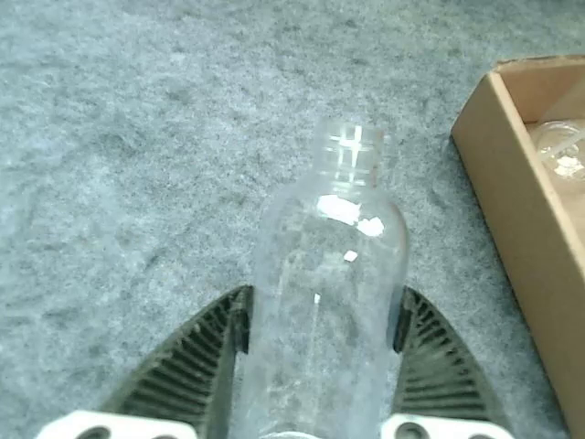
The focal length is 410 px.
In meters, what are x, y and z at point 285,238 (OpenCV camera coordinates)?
(-0.004, 0.005, 0.106)

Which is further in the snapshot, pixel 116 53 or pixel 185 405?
pixel 116 53

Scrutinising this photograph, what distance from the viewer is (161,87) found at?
20.1cm

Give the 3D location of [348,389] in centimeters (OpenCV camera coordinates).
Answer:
(1.2, 4.6, 11.3)

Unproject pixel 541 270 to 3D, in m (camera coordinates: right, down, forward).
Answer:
(0.088, 0.019, 0.153)

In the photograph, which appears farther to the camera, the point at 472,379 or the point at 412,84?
the point at 412,84

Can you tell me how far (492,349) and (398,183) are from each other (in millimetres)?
80

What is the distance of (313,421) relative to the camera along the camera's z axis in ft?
0.370

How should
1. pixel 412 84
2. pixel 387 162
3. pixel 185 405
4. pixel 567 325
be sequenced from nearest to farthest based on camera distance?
1. pixel 185 405
2. pixel 567 325
3. pixel 387 162
4. pixel 412 84

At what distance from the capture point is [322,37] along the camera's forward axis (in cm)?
22.4

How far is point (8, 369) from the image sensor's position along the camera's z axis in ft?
0.482

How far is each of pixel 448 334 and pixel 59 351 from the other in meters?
0.135

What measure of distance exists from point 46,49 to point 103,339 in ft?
0.485

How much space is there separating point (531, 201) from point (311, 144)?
96 mm

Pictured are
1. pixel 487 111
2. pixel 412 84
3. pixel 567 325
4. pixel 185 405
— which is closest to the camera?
pixel 185 405

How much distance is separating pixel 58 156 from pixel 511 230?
0.195 metres

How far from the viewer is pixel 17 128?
185 mm

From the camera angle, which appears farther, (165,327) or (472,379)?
(165,327)

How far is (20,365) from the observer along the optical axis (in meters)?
0.148

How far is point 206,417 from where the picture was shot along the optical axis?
78mm

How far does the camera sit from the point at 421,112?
0.686 feet

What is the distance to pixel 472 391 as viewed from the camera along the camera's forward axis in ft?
0.271

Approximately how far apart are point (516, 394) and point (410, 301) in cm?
8.1
